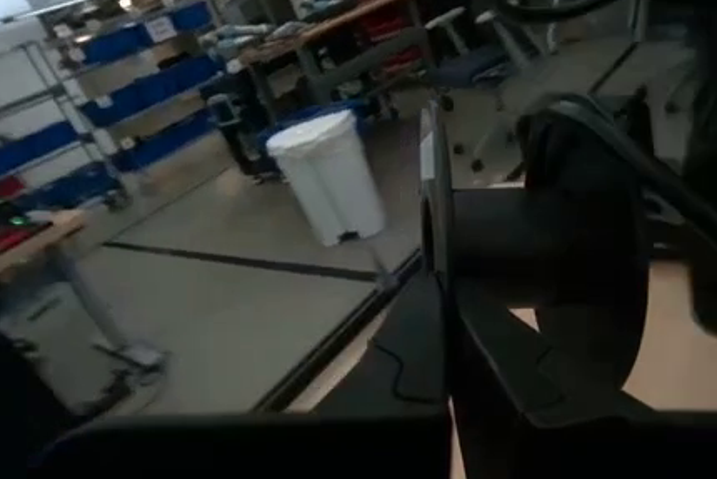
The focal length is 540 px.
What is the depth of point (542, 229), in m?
0.13
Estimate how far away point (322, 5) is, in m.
3.79
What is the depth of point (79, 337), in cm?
290.9
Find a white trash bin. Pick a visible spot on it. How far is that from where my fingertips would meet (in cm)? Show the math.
Where the fingertips would meet: at (453, 307), depth ≈ 11.0 cm
White trash bin: at (317, 149), depth ≈ 256.1 cm
Ahead = object depth − fingertip depth = 256.1 − 11.0 = 245.1 cm
Right of the fingertips ≈ -41.7 cm
Down from the fingertips ≈ -32.1 cm
Total distance = √(ahead² + right² + down²) = √(245.1² + (-41.7)² + (-32.1)²) = 250.7 cm
